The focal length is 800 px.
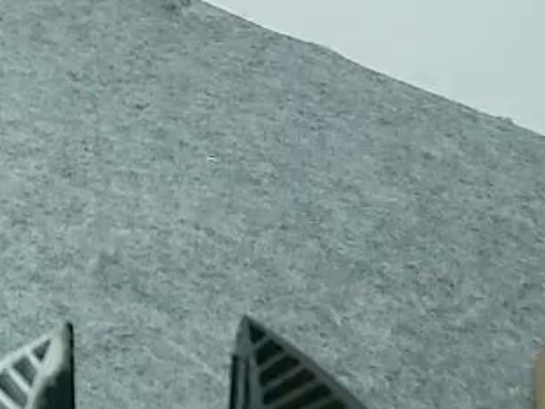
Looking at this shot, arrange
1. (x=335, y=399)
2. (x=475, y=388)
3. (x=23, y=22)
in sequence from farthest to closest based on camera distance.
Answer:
(x=23, y=22) → (x=475, y=388) → (x=335, y=399)

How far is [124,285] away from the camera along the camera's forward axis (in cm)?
28.8

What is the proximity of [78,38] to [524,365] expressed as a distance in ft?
0.871

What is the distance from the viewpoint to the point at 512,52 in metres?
0.452

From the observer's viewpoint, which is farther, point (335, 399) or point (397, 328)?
point (397, 328)

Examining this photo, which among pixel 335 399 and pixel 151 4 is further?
pixel 151 4

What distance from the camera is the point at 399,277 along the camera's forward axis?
33.7 centimetres

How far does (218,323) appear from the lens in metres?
0.287

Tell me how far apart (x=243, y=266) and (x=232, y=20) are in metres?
0.212

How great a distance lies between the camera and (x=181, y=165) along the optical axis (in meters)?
0.355

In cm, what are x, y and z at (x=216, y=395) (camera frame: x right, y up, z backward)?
(-1.8, -6.3, -26.2)

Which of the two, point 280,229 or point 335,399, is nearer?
point 335,399

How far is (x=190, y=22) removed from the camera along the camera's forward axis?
461mm

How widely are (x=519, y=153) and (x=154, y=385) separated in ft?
0.876

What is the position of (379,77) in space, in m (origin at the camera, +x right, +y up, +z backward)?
(0.060, 0.073, -0.471)

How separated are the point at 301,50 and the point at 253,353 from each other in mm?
366

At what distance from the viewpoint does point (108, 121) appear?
0.365 meters

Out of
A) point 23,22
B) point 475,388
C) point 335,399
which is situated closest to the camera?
point 335,399

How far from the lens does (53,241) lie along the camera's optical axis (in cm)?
29.5

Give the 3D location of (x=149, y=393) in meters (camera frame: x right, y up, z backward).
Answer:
(-0.040, -0.061, -0.255)

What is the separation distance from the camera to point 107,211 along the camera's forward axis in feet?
1.040

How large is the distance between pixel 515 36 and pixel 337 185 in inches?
5.71
